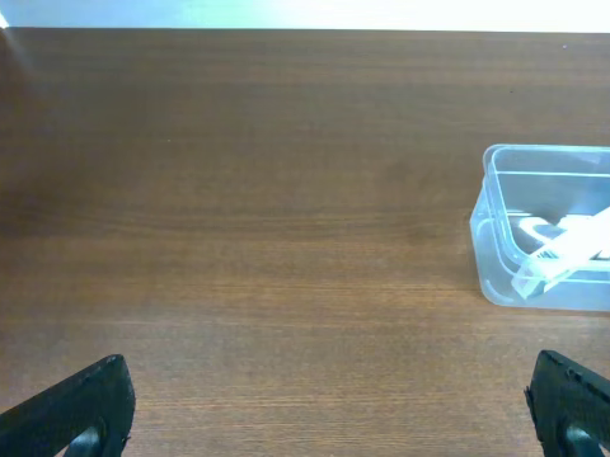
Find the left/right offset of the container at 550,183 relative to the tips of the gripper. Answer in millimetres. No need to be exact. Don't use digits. right: two hundred twenty-two millimetres
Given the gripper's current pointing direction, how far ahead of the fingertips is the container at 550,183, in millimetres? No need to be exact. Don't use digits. three hundred thirty-two millimetres
